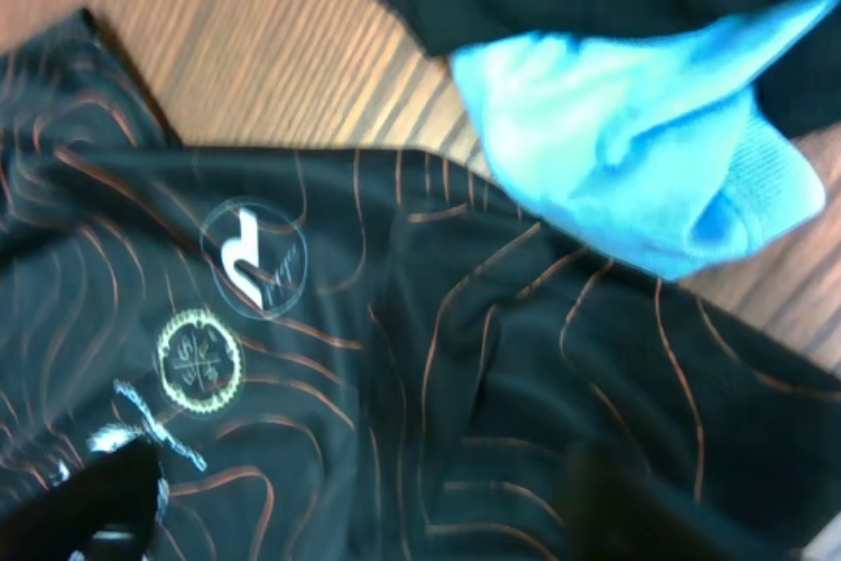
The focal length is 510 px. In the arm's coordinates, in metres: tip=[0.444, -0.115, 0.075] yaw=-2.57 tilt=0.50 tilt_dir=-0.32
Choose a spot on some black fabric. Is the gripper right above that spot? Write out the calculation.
Black fabric: pixel (363, 412)
Going straight down, the gripper lands at: (438, 371)
Error right in the picture ≈ -0.026 m
Error up in the picture ≈ -0.017 m
Picture right, in the arm's axes = (cos(yaw), sin(yaw)) = (cos(-2.57), sin(-2.57)) = (-0.841, -0.541)
Picture up, in the arm's axes = (-sin(yaw), cos(yaw)) = (0.541, -0.841)
Move = error right · picture right + error up · picture up = -0.026 · (-0.841, -0.541) + (-0.017) · (0.541, -0.841) = (0.013, 0.028) m
New position = tip + move = (0.444, -0.115) + (0.013, 0.028) = (0.457, -0.087) m
Distance to move = √(0.013² + 0.028²) = 0.031 m
Lined up (within 0.02 m)? 0.031 ≥ 0.02, so no
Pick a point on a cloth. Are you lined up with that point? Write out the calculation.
Cloth: pixel (634, 147)
Going straight down, the gripper lands at: (438, 371)
Error right in the picture ≈ 0.054 m
Error up in the picture ≈ 0.067 m
Picture right, in the arm's axes = (cos(yaw), sin(yaw)) = (cos(-2.57), sin(-2.57)) = (-0.841, -0.541)
Picture up, in the arm's axes = (-sin(yaw), cos(yaw)) = (0.541, -0.841)
Move = error right · picture right + error up · picture up = 0.054 · (-0.841, -0.541) + 0.067 · (0.541, -0.841) = (-0.009, -0.086) m
New position = tip + move = (0.444, -0.115) + (-0.009, -0.086) = (0.435, -0.201) m
Distance to move = √((-0.009)² + (-0.086)²) = 0.086 m
Lined up (within 0.02 m)? 0.086 ≥ 0.02, so no
